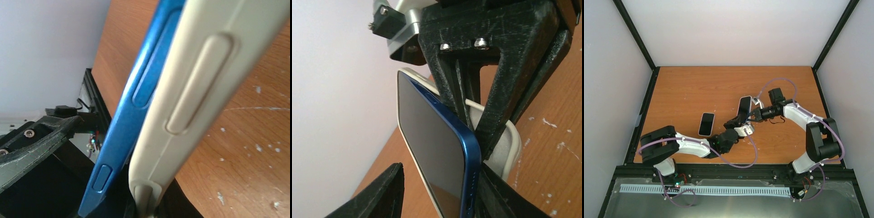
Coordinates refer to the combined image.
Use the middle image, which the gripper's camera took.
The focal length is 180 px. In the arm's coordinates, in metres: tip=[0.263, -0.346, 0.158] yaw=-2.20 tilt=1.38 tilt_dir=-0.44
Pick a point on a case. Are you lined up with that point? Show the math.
Case: at (512, 145)
Going straight down, the gripper lands at: (446, 179)
Offset right in the picture ≈ 0.039 m
Offset up in the picture ≈ 0.004 m
Picture right, in the arm's axes = (cos(yaw), sin(yaw)) = (cos(-2.20), sin(-2.20)) = (-0.589, -0.808)
Picture up, in the arm's axes = (-sin(yaw), cos(yaw)) = (0.808, -0.589)
Move = offset right × picture right + offset up × picture up = 0.039 × (-0.589, -0.808) + 0.004 × (0.808, -0.589) = (-0.020, -0.034) m
New position = tip + move = (0.263, -0.346) + (-0.020, -0.034) = (0.243, -0.380) m
Length of the move = √((-0.020)² + (-0.034)²) = 0.039 m
Lined up (within 0.02 m)? 0.039 ≥ 0.02, so no
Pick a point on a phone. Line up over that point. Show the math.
Phone: at (428, 154)
Going straight down, the gripper lands at: (446, 179)
Offset right in the picture ≈ -0.017 m
Offset up in the picture ≈ 0.026 m
Picture right, in the arm's axes = (cos(yaw), sin(yaw)) = (cos(-2.20), sin(-2.20)) = (-0.589, -0.808)
Picture up, in the arm's axes = (-sin(yaw), cos(yaw)) = (0.808, -0.589)
Move = offset right × picture right + offset up × picture up = -0.017 × (-0.589, -0.808) + 0.026 × (0.808, -0.589) = (0.031, -0.002) m
New position = tip + move = (0.263, -0.346) + (0.031, -0.002) = (0.294, -0.348) m
Length of the move = √(0.031² + (-0.002)²) = 0.031 m
Lined up to begin with (within 0.02 m)? 0.031 ≥ 0.02, so no
